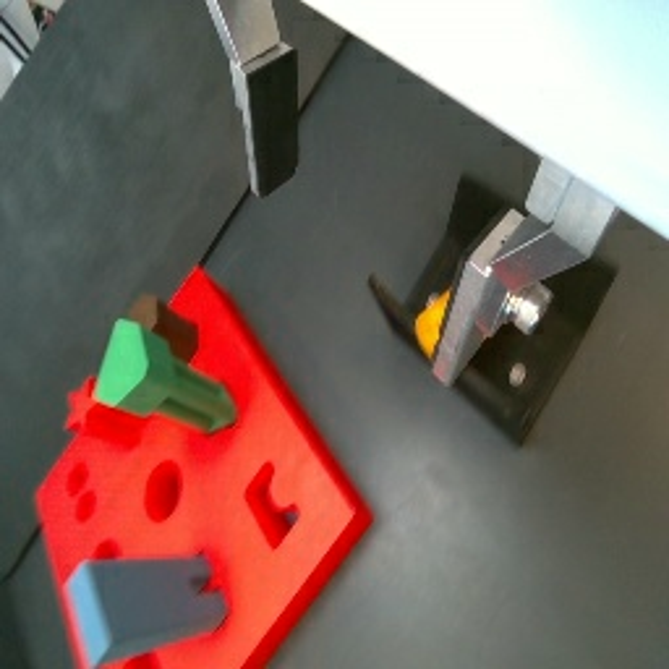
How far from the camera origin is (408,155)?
38.6cm

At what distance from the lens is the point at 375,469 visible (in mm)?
325

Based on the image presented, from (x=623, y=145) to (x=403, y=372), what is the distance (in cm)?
28.0

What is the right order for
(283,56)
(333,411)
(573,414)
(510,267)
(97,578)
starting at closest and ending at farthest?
(510,267)
(283,56)
(97,578)
(573,414)
(333,411)

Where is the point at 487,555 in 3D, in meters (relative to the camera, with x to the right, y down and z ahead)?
(0.111, 0.113, 0.281)

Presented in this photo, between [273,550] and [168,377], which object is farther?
[273,550]

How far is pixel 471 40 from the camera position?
0.233 ft

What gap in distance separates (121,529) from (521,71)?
14.82 inches

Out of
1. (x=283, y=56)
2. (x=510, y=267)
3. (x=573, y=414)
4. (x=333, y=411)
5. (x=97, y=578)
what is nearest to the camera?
(x=510, y=267)

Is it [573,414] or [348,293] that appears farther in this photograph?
[348,293]

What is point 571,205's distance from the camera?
0.281 feet

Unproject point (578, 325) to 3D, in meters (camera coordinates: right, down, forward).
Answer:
(0.179, -0.006, 0.288)

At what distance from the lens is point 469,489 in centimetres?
29.6

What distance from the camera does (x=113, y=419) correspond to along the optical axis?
33.6 centimetres

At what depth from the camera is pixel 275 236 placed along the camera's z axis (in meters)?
0.423

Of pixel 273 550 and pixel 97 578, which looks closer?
pixel 97 578

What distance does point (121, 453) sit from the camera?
363 mm

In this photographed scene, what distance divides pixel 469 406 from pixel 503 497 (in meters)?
0.054

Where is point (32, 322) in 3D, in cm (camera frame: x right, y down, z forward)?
(-29.7, -1.1, 40.9)

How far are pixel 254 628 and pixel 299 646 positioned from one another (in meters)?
0.053

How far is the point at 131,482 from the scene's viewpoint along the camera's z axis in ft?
1.152

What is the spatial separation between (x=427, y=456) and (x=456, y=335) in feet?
0.689

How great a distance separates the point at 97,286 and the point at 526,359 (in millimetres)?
405
